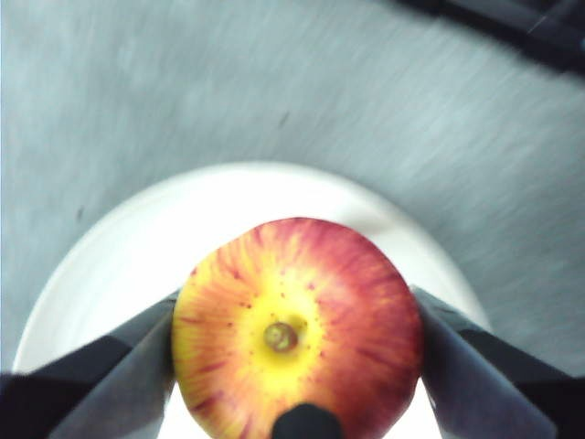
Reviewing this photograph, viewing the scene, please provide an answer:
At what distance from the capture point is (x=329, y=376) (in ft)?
0.297

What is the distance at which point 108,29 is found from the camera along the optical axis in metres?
0.248

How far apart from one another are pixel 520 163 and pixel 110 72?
22.8 centimetres

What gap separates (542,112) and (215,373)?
0.657 ft

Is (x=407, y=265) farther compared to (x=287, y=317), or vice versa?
(x=407, y=265)

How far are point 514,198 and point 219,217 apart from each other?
14.3 cm

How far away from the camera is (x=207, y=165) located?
220 millimetres

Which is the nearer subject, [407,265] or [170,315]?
[170,315]

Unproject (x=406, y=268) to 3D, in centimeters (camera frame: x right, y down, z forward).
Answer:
(4.6, 2.2, 17.7)

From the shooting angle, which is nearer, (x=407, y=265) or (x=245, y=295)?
(x=245, y=295)

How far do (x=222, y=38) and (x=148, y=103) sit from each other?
0.185ft

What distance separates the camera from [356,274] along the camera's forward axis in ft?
0.321

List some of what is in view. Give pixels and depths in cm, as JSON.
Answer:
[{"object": "apple", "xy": [297, 330], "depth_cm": 9.4}]

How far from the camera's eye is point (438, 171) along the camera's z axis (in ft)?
0.672

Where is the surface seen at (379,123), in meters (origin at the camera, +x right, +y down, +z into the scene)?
(0.042, -0.050, 0.215)

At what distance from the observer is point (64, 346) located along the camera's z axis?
0.668 feet

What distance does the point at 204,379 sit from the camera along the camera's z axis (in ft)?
0.312

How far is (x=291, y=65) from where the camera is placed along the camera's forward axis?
229 millimetres
